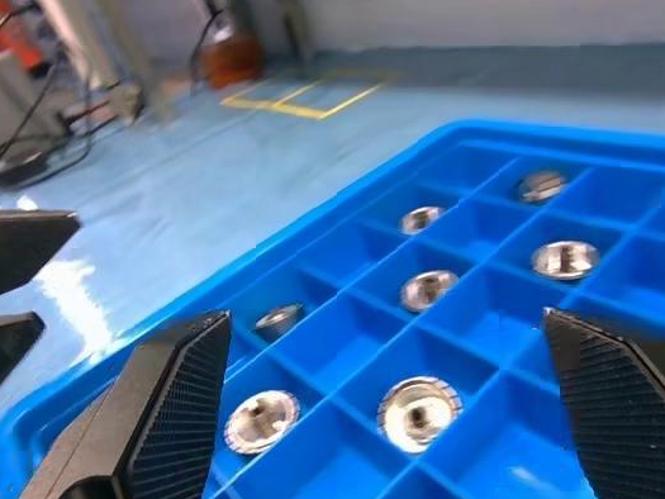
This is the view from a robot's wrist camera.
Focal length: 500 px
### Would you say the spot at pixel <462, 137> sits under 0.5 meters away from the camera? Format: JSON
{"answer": true}

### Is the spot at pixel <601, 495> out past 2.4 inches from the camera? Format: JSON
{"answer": true}

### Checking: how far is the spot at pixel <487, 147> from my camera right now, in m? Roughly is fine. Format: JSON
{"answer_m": 0.33}

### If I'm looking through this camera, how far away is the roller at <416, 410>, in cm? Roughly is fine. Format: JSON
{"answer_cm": 20}

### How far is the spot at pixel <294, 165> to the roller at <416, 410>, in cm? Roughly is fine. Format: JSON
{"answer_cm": 37}

